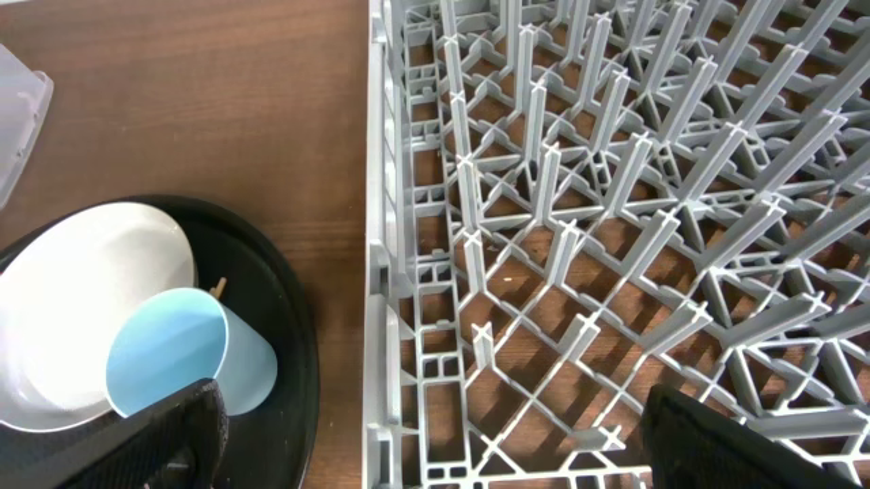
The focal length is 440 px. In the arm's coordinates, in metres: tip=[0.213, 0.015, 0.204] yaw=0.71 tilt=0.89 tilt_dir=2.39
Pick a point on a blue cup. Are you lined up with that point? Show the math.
Blue cup: at (185, 341)
Spot straight below the gripper: (476, 441)
Gap right in the picture ≈ -0.188 m
Gap up in the picture ≈ 0.057 m
Picture right, in the arm's axes = (cos(yaw), sin(yaw)) = (cos(0.71), sin(0.71)) = (0.758, 0.652)
Picture up, in the arm's axes = (-sin(yaw), cos(yaw)) = (-0.652, 0.758)
Move = gap right · picture right + gap up · picture up = -0.188 · (0.758, 0.652) + 0.057 · (-0.652, 0.758) = (-0.180, -0.079) m
Target = tip + move = (0.213, 0.015) + (-0.180, -0.079) = (0.033, -0.064) m
Length of the move = √((-0.180)² + (-0.079)²) = 0.197 m
Lined up (within 0.02 m)? 0.197 ≥ 0.02, so no
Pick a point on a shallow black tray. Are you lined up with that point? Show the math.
Shallow black tray: at (269, 446)
Spot straight below the gripper: (476, 441)
Gap right in the picture ≈ -0.143 m
Gap up in the picture ≈ -0.004 m
Picture right, in the arm's axes = (cos(yaw), sin(yaw)) = (cos(0.71), sin(0.71)) = (0.758, 0.652)
Picture up, in the arm's axes = (-sin(yaw), cos(yaw)) = (-0.652, 0.758)
Move = gap right · picture right + gap up · picture up = -0.143 · (0.758, 0.652) + (-0.004) · (-0.652, 0.758) = (-0.106, -0.096) m
Target = tip + move = (0.213, 0.015) + (-0.106, -0.096) = (0.107, -0.081) m
Length of the move = √((-0.106)² + (-0.096)²) = 0.143 m
Lined up (within 0.02 m)? 0.143 ≥ 0.02, so no
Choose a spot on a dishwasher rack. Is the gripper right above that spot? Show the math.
Dishwasher rack: at (650, 122)
Spot straight below the gripper: (476, 441)
Gap right in the picture ≈ 0.152 m
Gap up in the picture ≈ 0.240 m
Picture right, in the arm's axes = (cos(yaw), sin(yaw)) = (cos(0.71), sin(0.71)) = (0.758, 0.652)
Picture up, in the arm's axes = (-sin(yaw), cos(yaw)) = (-0.652, 0.758)
Move = gap right · picture right + gap up · picture up = 0.152 · (0.758, 0.652) + 0.240 · (-0.652, 0.758) = (-0.041, 0.281) m
Target = tip + move = (0.213, 0.015) + (-0.041, 0.281) = (0.172, 0.296) m
Length of the move = √((-0.041)² + 0.281²) = 0.284 m
Lined up (within 0.02 m)? 0.284 ≥ 0.02, so no
